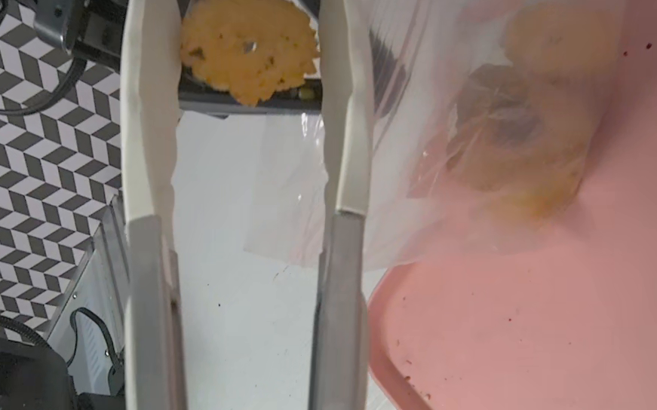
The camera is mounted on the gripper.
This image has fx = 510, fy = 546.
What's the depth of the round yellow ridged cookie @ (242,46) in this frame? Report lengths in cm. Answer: It's roughly 16.6 cm from the lens.
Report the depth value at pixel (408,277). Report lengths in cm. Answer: It's 27.6 cm away.
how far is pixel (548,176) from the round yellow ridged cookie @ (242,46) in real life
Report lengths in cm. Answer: 13.3 cm
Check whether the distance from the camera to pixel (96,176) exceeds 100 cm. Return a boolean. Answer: false
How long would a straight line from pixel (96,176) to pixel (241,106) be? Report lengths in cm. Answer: Somewhere around 44.6 cm.
